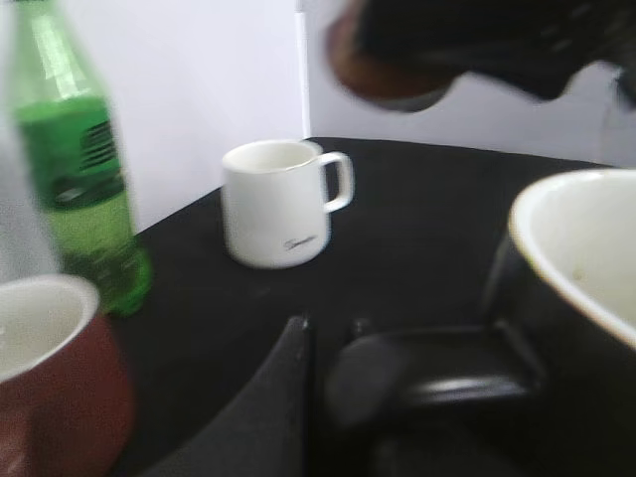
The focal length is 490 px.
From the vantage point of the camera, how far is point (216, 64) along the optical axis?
1.809 feet

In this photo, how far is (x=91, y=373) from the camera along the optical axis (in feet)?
0.744

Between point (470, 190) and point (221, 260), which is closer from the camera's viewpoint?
point (221, 260)

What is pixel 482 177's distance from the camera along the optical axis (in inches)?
22.12

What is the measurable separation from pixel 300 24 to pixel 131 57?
12.20 inches

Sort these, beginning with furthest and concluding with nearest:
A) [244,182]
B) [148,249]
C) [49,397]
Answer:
[148,249], [244,182], [49,397]

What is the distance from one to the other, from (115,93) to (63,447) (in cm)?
32.4

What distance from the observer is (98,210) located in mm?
323

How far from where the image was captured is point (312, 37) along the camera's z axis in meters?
0.707

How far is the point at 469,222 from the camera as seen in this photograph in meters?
0.467

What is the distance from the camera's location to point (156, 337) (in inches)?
13.29

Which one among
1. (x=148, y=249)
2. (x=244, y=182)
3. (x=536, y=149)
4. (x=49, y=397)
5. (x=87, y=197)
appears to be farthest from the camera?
(x=536, y=149)

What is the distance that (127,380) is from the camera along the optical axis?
0.259m

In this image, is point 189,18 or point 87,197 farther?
point 189,18

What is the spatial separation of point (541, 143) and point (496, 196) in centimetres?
15.9

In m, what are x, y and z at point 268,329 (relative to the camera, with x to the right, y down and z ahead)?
(-0.034, 0.074, 0.339)

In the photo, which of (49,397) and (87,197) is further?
(87,197)

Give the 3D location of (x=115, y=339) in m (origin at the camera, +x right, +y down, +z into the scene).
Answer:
(-0.139, 0.081, 0.338)

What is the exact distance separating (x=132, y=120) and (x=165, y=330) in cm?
22.2

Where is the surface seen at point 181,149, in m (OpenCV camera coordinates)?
(-0.147, -0.078, 0.526)

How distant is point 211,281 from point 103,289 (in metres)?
0.081

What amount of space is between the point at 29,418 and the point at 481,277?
307 mm

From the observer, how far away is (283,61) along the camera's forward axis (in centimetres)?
67.2
